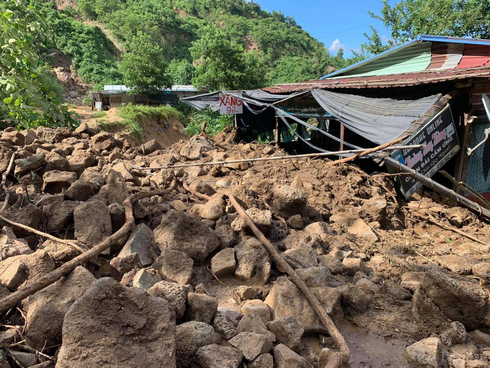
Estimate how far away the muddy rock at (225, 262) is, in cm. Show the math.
Edges: (223, 248), (223, 277)
Real size ≈ 25.9 cm
Size in the image = 277 − 248 = 29 px
Focal length ≈ 350 px
Distance = focal length × real size ÷ size in the image = 350 × 25.9 ÷ 29 = 312.6 cm
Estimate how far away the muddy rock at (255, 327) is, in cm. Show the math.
Edges: (237, 327), (275, 337)
Real size ≈ 25.3 cm
Size in the image = √((275 − 237)² + (337 − 327)²) = 39 px
Distance = focal length × real size ÷ size in the image = 350 × 25.3 ÷ 39 = 227.1 cm
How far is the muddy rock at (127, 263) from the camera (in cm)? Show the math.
Edges: (110, 265), (139, 257)
Real size ≈ 24.0 cm
Size in the image = √((139 − 110)² + (265 − 257)²) = 30 px
Distance = focal length × real size ÷ size in the image = 350 × 24.0 ÷ 30 = 280.0 cm
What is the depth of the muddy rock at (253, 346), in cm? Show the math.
Edges: (228, 341), (272, 347)
Real size ≈ 25.4 cm
Size in the image = √((272 − 228)² + (347 − 341)²) = 44 px
Distance = focal length × real size ÷ size in the image = 350 × 25.4 ÷ 44 = 202.0 cm
